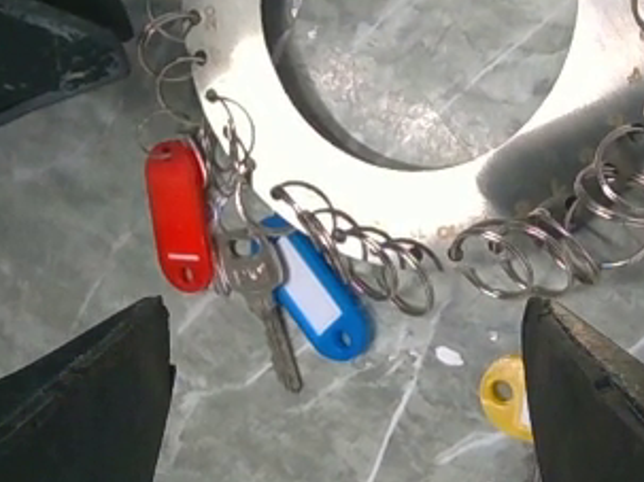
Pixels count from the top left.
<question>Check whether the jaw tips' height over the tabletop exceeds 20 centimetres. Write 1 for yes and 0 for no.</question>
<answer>0.</answer>
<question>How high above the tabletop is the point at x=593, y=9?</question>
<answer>Around 0.0 centimetres.</answer>
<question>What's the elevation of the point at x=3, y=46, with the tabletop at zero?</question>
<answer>Around 5.9 centimetres.</answer>
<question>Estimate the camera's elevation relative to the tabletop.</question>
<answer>Around 20.0 centimetres.</answer>
